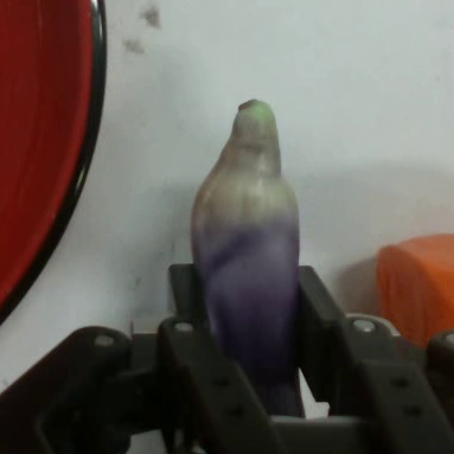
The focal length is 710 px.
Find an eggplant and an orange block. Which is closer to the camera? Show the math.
Eggplant: at (250, 260), depth ≈ 15.5 cm
Orange block: at (445, 277), depth ≈ 18.7 cm
Compare the depths: 15.5 < 18.7
Closer: eggplant
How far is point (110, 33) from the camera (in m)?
0.247
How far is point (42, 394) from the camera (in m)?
0.116
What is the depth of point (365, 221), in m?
0.240
